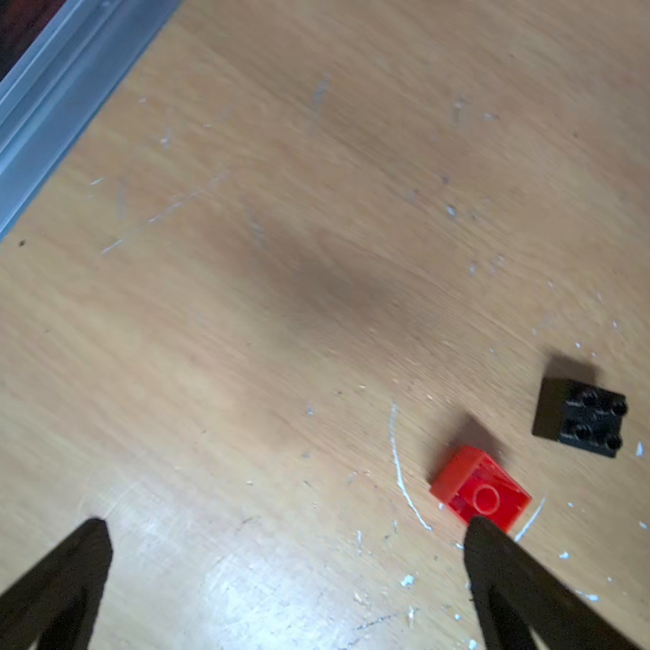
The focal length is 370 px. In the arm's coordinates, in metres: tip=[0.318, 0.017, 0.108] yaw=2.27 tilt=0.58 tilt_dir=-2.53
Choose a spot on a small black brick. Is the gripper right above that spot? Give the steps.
Small black brick: at (578, 418)
Where the gripper would land: (267, 448)
Offset right in the picture ~ 0.159 m
Offset up in the picture ~ 0.017 m
Picture right, in the arm's axes = (cos(yaw), sin(yaw)) = (cos(2.27), sin(2.27)) = (-0.644, 0.765)
Picture up, in the arm's axes = (-sin(yaw), cos(yaw)) = (-0.765, -0.644)
Move = offset right * picture right + offset up * picture up = 0.159 * (-0.644, 0.765) + 0.017 * (-0.765, -0.644) = (-0.115, 0.111) m
New position = tip + move = (0.318, 0.017) + (-0.115, 0.111) = (0.203, 0.128) m
Length of the move = sqrt((-0.115)**2 + 0.111**2) = 0.160 m
Lined up (within 0.02 m)? 0.160 >= 0.02, so no
